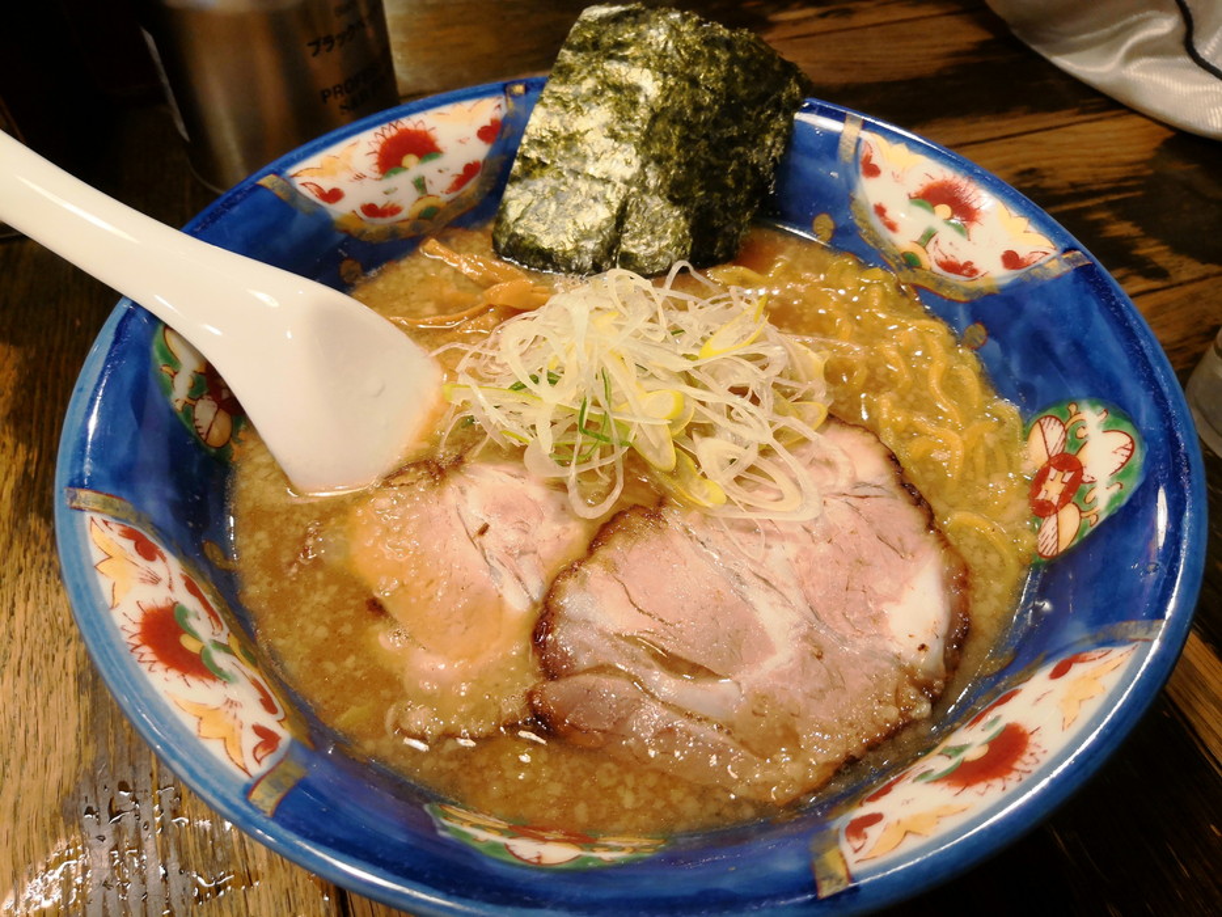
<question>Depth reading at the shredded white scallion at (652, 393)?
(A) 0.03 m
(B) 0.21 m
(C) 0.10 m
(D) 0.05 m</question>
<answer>B</answer>
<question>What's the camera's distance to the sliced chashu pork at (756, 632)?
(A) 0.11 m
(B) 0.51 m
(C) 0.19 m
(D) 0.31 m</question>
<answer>C</answer>
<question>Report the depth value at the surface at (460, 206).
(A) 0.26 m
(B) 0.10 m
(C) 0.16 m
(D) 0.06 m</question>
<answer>A</answer>
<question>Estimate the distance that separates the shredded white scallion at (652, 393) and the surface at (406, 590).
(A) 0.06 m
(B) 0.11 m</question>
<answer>A</answer>
